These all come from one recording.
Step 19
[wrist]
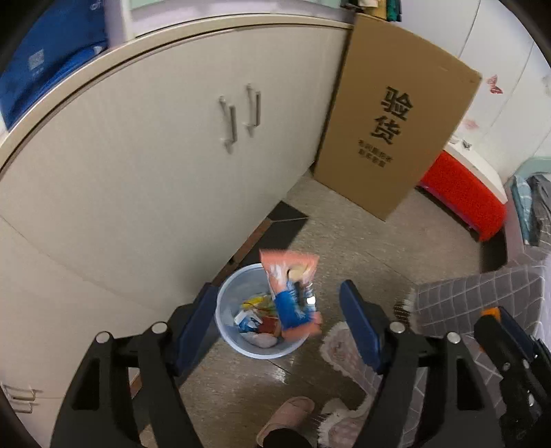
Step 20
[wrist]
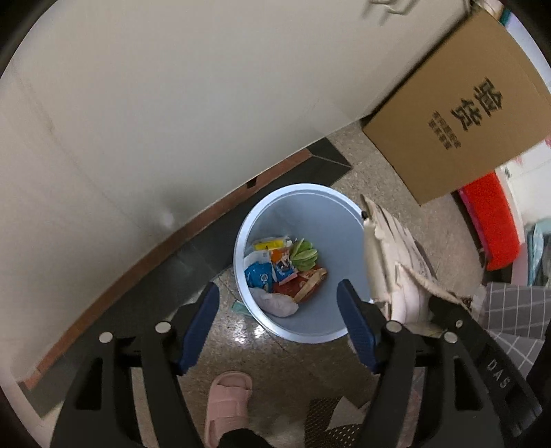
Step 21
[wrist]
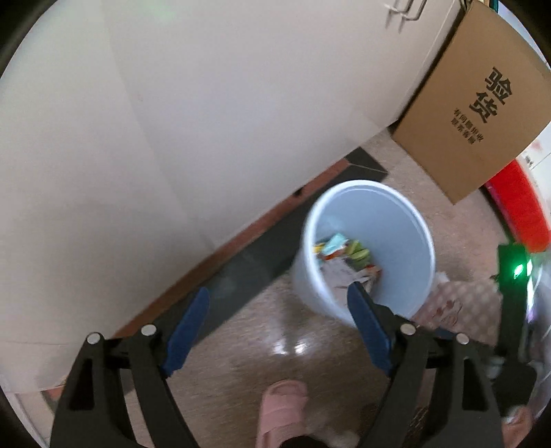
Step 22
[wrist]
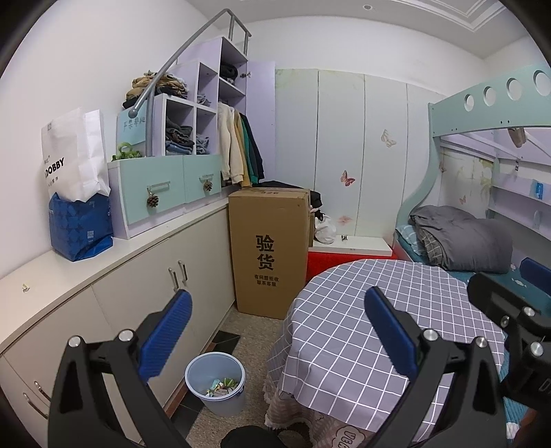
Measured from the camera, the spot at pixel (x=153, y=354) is 0.06 meters away.
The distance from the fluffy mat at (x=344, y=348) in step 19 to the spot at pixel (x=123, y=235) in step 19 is 0.49 meters.
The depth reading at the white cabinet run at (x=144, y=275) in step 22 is 0.60 meters.
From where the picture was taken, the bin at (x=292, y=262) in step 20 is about 0.48 meters away.
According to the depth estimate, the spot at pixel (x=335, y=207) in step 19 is 0.95 meters from the camera.
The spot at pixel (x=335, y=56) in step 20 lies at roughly 0.23 meters from the camera.
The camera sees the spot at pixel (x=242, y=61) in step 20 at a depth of 0.16 meters.
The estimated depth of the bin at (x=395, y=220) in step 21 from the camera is 0.38 meters.
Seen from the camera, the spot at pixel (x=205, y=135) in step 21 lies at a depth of 0.19 meters.
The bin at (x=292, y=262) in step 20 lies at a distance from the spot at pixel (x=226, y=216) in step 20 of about 0.21 meters.
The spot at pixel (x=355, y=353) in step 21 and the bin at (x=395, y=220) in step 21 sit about 0.35 meters from each other.
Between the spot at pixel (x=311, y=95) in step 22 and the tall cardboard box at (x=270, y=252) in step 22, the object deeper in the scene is the spot at pixel (x=311, y=95) in step 22.
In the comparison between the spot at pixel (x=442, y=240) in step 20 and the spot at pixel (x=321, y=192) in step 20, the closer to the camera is the spot at pixel (x=321, y=192) in step 20.
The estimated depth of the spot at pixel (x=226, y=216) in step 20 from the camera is 0.54 meters.
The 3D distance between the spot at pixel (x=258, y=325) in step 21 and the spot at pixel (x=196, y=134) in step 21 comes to 0.42 meters.
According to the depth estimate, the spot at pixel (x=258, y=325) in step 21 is 0.46 meters from the camera.
